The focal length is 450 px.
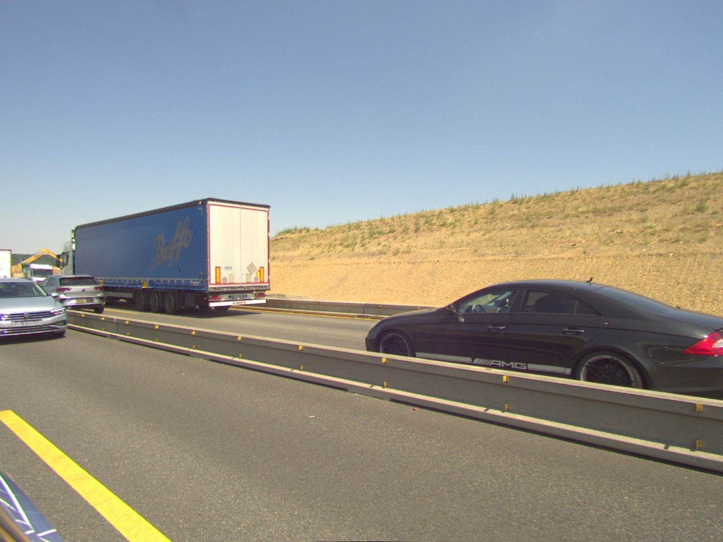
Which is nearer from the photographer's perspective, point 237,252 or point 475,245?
point 237,252

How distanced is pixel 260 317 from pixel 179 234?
164 inches

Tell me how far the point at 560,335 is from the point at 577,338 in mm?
179

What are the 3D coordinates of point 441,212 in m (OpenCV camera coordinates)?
(11.10, -7.93, 62.37)

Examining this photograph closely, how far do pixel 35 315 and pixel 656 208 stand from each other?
48.2 meters

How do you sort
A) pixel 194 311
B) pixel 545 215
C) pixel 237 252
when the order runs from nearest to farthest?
pixel 237 252
pixel 194 311
pixel 545 215

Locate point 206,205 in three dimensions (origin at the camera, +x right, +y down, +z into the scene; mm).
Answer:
(-5184, -2128, 15110)

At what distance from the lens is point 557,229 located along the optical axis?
4649 centimetres

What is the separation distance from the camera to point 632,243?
35.4 metres

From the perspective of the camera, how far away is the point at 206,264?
598 inches

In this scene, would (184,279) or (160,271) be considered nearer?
(184,279)

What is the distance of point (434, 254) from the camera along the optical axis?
47742 mm

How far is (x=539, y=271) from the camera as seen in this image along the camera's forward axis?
3700 cm

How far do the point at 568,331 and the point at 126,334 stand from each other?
926 centimetres

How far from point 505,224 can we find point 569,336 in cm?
4953

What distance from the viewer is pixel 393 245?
59.9m

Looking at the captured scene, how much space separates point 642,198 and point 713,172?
6.88m

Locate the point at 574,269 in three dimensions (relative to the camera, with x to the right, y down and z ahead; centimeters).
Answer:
(1678, -9, 3530)

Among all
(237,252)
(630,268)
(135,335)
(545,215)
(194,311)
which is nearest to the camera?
(135,335)

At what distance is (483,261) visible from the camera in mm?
41980

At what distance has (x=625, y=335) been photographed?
15.2ft

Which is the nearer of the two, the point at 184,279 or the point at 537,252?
the point at 184,279

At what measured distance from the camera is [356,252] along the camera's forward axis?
62906 mm
